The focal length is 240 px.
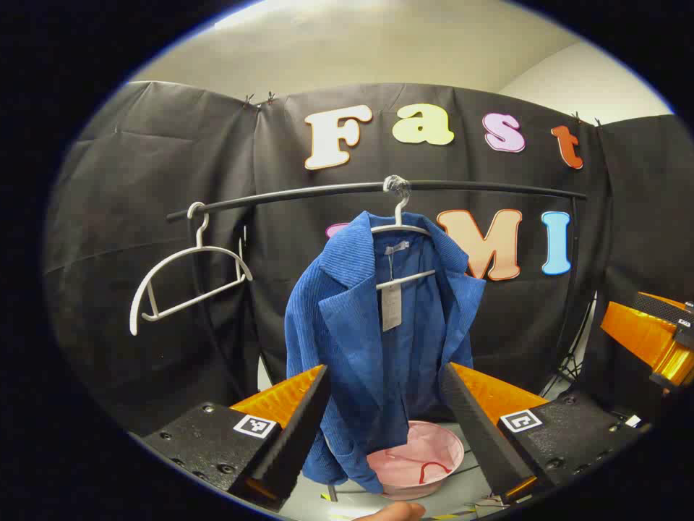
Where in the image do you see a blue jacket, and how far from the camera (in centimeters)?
(375, 341), 26.6 centimeters

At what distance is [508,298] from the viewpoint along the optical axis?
0.675 metres

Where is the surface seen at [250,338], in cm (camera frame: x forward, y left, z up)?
(84.2, 40.6, -35.1)

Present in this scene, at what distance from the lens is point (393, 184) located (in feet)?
1.113

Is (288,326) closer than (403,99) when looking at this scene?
Yes

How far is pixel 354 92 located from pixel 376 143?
35.4cm

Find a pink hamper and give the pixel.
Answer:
[420, 459]

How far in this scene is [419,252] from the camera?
399 mm

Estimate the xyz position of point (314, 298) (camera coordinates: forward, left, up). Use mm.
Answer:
(253, 37, -47)

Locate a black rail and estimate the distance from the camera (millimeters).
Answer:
(368, 188), 348 millimeters

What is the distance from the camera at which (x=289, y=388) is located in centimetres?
11.0

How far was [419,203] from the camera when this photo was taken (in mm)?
730

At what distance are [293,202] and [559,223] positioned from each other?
40.77 inches

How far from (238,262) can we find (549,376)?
1.356 m

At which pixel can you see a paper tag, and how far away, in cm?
[392, 305], 36.0 cm

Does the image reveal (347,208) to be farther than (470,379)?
Yes

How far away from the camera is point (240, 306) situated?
0.814 meters

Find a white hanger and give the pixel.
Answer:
[399, 227]

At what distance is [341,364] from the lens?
0.260 m

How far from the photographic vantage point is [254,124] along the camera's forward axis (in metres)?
0.871

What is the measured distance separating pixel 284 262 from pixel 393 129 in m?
0.701
